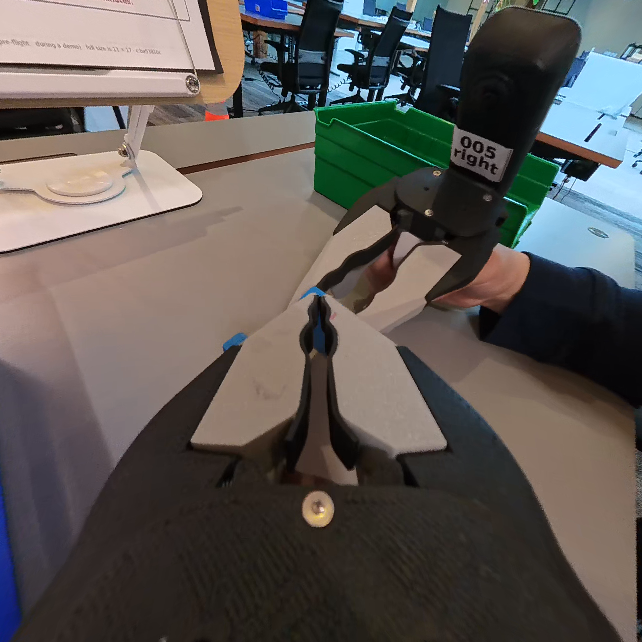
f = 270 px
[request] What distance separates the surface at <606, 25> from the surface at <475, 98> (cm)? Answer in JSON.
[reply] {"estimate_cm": 786.2}
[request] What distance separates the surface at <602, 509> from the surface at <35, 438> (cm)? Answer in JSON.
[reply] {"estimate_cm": 37.9}
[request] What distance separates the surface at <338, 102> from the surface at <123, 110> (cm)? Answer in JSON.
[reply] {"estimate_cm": 274.5}
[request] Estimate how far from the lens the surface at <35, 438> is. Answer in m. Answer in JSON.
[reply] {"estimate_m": 0.161}
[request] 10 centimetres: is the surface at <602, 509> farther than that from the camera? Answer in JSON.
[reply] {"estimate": true}
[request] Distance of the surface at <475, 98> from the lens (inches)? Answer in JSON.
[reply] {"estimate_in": 5.6}
